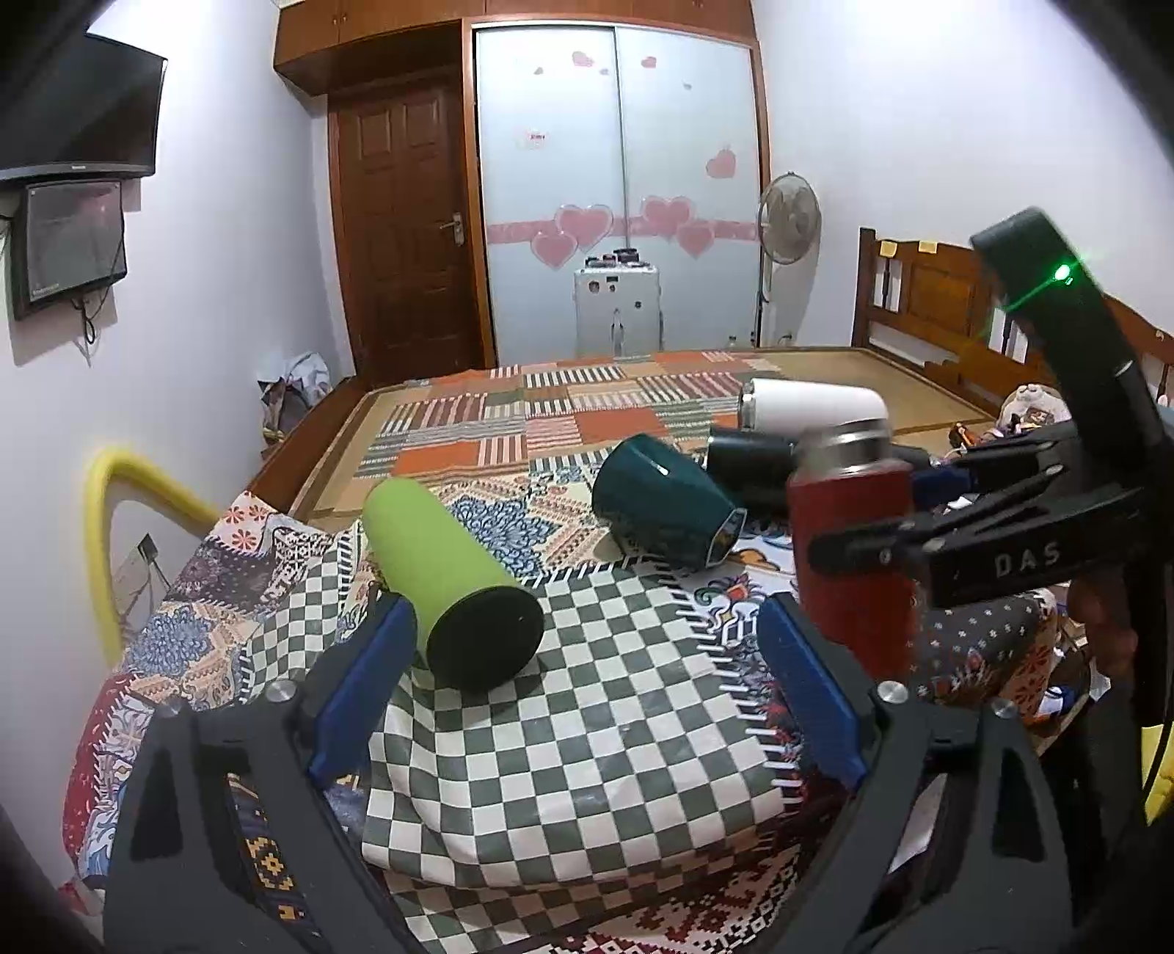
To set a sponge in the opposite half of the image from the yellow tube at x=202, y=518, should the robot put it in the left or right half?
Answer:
Right
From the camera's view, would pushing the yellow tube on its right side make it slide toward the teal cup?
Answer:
No
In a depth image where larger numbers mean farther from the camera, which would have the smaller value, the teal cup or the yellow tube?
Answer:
The teal cup
